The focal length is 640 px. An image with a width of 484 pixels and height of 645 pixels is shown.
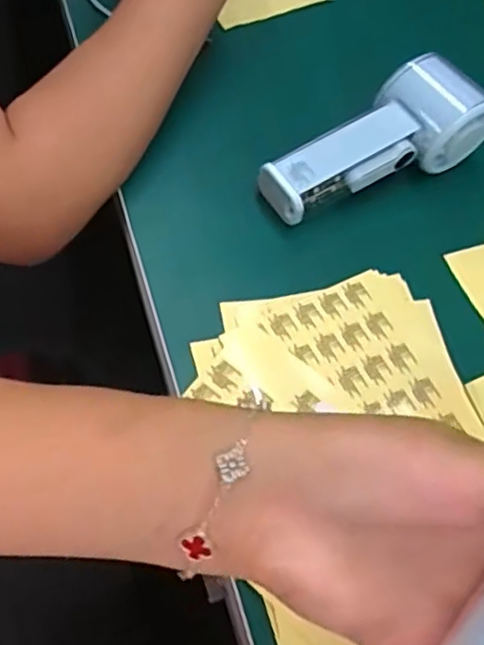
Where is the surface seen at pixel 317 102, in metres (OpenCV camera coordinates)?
(0.054, -0.162, 0.465)

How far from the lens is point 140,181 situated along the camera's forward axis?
401 millimetres

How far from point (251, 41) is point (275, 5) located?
46 mm

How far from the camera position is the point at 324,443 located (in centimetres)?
20.1

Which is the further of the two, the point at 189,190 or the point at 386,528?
the point at 189,190

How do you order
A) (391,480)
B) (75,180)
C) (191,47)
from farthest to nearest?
(191,47)
(75,180)
(391,480)

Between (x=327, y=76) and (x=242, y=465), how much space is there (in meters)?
0.37

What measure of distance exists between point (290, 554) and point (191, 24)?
12.67 inches

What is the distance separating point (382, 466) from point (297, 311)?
0.18 meters

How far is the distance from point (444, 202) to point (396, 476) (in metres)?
0.28

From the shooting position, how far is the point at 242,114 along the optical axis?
443 millimetres

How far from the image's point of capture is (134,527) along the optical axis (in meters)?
0.21

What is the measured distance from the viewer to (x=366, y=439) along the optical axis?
0.658 ft

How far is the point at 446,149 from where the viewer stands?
0.42 m

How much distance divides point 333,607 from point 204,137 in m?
0.31

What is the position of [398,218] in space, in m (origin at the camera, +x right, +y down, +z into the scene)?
(0.099, -0.069, 0.424)

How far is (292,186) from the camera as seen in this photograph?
38.7 centimetres

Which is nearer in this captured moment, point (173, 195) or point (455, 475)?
point (455, 475)

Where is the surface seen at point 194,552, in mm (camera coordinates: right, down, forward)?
(-16, 72, 206)

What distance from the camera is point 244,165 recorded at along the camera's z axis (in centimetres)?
42.7

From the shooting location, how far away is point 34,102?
0.36 metres

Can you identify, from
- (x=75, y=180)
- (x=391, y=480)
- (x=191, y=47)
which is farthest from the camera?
(x=191, y=47)

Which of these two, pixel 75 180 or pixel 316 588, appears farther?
pixel 75 180
